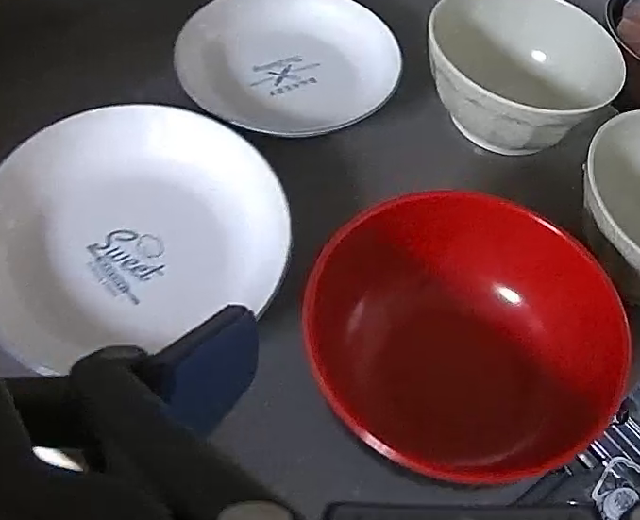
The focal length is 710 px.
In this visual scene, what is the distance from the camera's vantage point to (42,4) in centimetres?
54.1

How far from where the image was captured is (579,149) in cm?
53.3

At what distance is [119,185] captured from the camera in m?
0.47

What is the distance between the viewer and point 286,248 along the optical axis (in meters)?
0.41

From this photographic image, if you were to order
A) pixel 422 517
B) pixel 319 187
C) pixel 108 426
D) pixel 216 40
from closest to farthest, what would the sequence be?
pixel 422 517
pixel 108 426
pixel 319 187
pixel 216 40

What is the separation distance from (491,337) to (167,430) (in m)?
0.34

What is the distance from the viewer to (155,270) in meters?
0.44

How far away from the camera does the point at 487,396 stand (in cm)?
38.3

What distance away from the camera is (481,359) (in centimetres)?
39.6

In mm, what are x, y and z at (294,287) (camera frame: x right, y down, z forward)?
(-17, 17, 444)

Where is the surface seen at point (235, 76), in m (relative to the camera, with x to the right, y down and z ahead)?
(-0.069, -0.141, 0.538)

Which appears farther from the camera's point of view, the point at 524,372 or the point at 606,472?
the point at 606,472

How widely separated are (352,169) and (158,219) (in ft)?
0.47

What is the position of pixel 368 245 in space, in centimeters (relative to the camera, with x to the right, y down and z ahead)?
(2.7, -0.8, 38.7)

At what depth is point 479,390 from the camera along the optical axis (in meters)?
0.39

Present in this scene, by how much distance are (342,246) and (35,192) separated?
221 millimetres

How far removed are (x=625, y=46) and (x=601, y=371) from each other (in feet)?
2.04

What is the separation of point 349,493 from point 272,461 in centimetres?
4.5

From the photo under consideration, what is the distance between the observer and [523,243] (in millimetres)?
392

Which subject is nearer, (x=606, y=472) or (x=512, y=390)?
(x=512, y=390)

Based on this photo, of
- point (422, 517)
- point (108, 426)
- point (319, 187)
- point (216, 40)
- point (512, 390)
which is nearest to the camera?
point (422, 517)

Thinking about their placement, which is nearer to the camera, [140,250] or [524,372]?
[524,372]

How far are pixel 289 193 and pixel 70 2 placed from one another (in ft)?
0.89
